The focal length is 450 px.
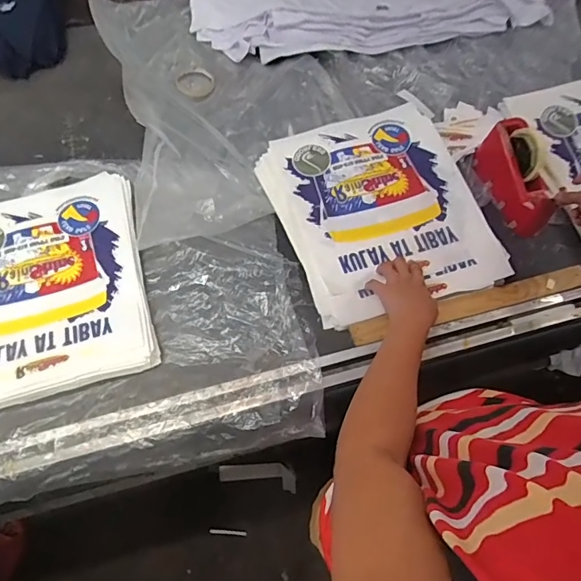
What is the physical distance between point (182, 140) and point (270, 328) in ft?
1.406

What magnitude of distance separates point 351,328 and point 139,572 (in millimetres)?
1086

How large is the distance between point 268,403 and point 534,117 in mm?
795

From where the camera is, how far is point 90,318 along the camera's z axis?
0.757m

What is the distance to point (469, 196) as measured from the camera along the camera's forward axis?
856 millimetres

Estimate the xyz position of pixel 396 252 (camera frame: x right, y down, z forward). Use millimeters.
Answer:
(187, -67, 803)

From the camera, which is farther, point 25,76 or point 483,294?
point 25,76

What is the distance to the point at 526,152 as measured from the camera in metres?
0.804

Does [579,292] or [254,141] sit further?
[254,141]

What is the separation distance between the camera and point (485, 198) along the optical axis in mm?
869

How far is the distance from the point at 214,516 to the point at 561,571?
1.343m

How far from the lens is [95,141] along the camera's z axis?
3.171 feet

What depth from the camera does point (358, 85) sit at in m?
0.988

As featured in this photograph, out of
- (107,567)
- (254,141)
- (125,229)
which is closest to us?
(125,229)

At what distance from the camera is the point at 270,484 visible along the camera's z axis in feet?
4.605

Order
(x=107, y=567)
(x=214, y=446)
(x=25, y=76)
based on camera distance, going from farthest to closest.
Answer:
(x=107, y=567) → (x=25, y=76) → (x=214, y=446)

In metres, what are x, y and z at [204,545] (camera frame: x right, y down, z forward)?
(-0.258, 0.763, 1.355)

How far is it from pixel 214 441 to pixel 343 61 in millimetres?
833

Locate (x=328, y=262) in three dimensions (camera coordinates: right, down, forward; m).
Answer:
(0.068, -0.049, 0.800)

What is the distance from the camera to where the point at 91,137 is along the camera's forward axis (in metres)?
0.970

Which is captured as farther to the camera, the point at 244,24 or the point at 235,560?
the point at 235,560

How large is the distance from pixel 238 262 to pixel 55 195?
1.268ft

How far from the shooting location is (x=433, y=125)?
922 millimetres
